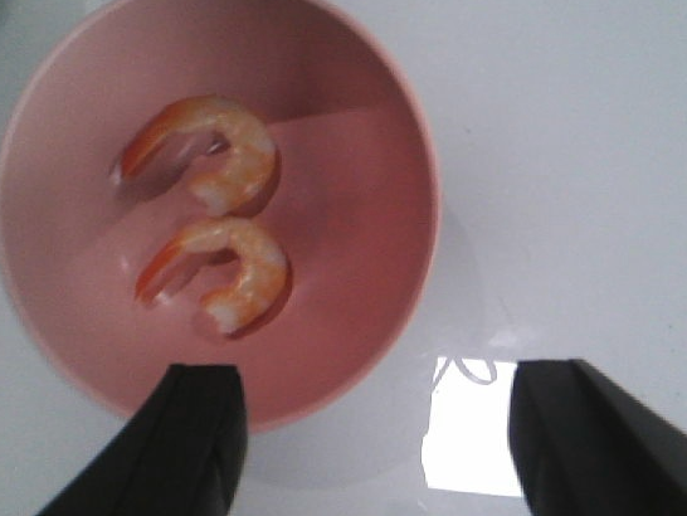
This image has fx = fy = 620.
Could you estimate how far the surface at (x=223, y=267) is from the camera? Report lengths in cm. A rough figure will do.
About 24 centimetres
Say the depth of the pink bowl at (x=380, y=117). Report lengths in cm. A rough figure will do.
About 21 centimetres
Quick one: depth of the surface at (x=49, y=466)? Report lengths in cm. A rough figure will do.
About 26 centimetres
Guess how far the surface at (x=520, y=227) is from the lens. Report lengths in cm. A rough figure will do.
About 25 centimetres
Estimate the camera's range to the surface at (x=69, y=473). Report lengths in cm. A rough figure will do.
About 26 centimetres
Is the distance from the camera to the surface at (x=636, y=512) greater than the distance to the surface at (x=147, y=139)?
No
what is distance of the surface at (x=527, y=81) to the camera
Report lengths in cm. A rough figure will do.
About 24 centimetres
